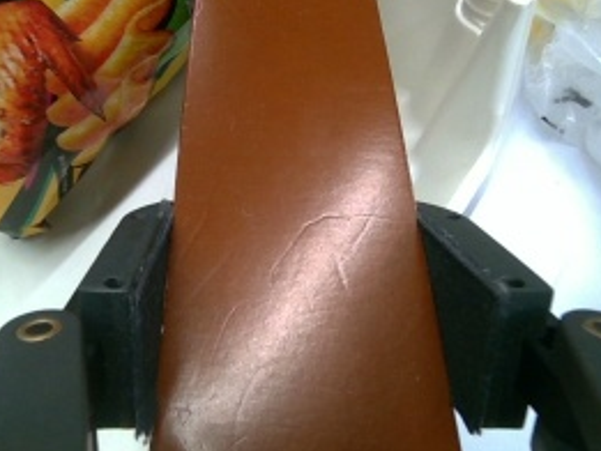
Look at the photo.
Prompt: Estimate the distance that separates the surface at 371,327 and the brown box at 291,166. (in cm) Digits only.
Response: 3

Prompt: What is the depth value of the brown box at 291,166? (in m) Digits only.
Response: 0.10

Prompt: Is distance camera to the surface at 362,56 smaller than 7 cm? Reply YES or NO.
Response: NO

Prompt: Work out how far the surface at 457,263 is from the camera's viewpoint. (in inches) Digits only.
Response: 3

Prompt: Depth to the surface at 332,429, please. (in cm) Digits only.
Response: 8

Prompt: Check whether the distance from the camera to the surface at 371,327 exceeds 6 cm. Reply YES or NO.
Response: YES

